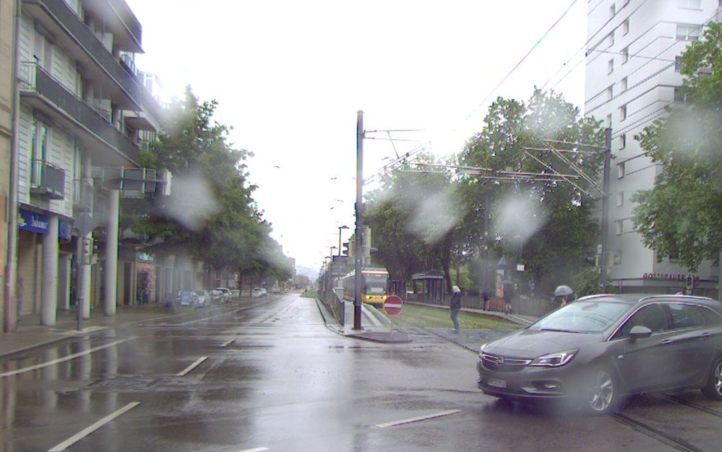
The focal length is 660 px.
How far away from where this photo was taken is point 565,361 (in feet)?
25.7

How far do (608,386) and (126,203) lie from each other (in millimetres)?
41067

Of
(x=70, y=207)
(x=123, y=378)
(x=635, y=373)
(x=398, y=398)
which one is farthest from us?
(x=70, y=207)

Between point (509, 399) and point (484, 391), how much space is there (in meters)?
0.33

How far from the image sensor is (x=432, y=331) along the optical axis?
771 inches

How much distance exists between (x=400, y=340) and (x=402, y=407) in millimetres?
1948

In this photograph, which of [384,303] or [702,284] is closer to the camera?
[384,303]

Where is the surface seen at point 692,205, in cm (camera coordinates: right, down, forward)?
(2234, -135, 4310)

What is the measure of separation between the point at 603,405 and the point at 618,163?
62.5m

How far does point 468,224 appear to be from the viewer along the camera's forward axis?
69.6 metres

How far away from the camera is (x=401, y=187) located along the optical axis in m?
78.8

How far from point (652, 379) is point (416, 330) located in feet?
37.7

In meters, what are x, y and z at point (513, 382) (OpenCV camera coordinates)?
(1.99, 1.95, 8.29)

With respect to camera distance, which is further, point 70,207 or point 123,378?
point 70,207

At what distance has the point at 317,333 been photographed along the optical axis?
1967cm

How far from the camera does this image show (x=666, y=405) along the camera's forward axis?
8.16 metres

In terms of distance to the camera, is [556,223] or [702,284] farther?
[556,223]

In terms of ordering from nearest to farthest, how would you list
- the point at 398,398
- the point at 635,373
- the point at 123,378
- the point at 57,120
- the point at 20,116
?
the point at 635,373
the point at 123,378
the point at 398,398
the point at 20,116
the point at 57,120

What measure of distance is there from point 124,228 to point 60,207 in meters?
22.2

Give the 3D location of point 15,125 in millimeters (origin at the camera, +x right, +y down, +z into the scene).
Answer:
(-10609, -2905, 21546)

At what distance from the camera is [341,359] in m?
19.4

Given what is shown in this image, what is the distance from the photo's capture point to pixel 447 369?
63.4ft

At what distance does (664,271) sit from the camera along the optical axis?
55.8 metres
